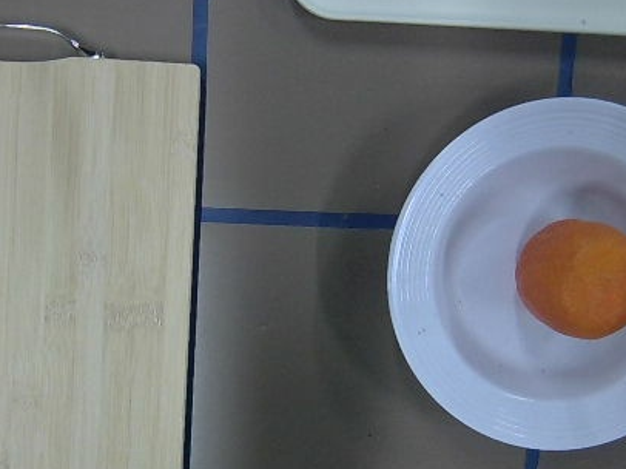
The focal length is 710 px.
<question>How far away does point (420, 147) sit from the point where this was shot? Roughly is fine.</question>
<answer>Looks like 484 mm.</answer>
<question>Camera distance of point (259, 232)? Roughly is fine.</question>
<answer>I'd say 474 mm.</answer>
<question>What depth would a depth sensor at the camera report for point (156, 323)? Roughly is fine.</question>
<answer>I'd say 454 mm.</answer>
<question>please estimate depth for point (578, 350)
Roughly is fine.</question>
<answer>I'd estimate 492 mm.</answer>
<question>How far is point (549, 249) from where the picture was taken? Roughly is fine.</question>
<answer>Somewhere near 443 mm.</answer>
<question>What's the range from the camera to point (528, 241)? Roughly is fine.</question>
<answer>Point (528, 241) sits about 488 mm away.</answer>
